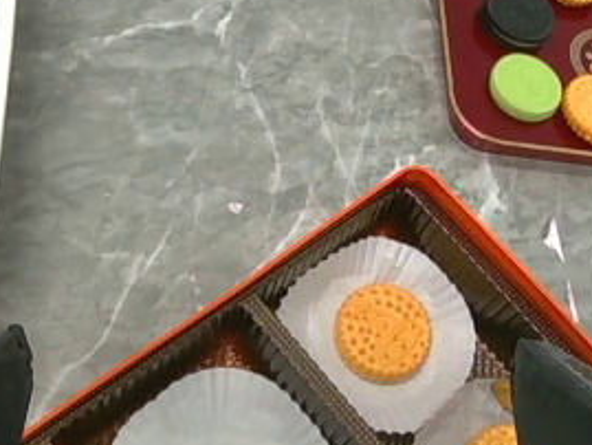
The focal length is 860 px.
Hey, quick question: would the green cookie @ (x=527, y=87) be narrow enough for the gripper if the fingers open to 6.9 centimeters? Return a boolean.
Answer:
true
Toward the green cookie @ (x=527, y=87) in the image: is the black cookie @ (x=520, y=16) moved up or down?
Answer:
down
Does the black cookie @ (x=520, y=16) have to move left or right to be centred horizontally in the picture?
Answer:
left
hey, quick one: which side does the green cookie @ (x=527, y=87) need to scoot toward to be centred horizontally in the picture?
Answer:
left
